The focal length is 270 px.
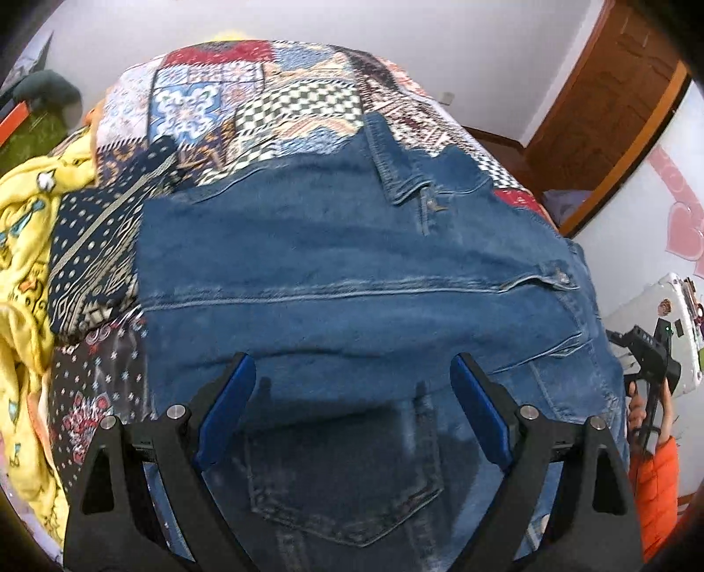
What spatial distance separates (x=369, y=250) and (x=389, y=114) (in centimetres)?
33.9

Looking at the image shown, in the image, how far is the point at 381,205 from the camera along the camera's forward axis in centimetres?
24.3

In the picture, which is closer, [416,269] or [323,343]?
[323,343]

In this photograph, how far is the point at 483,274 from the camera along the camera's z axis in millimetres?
234

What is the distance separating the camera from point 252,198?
0.210m

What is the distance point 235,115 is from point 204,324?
0.327 m

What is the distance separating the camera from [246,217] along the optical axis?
204 millimetres

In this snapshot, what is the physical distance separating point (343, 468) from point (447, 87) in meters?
1.795

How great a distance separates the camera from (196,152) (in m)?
0.325

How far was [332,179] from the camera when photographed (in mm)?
234

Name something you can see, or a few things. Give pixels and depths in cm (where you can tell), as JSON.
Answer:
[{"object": "patchwork-quilted bed", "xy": [264, 97], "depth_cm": 31.8}, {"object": "blue denim jacket", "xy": [352, 273], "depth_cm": 20.1}, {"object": "yellow printed garment", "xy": [27, 247]}]

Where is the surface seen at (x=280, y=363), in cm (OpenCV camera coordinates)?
(-4.4, 4.8, 15.4)

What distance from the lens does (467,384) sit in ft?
0.293

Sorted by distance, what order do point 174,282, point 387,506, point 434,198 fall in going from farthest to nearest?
1. point 434,198
2. point 174,282
3. point 387,506

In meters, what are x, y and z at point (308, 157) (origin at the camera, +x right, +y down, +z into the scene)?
(-0.041, -0.120, 0.232)

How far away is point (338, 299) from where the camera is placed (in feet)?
0.614

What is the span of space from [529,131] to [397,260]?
2.246 meters

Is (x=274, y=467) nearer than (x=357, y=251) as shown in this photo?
Yes
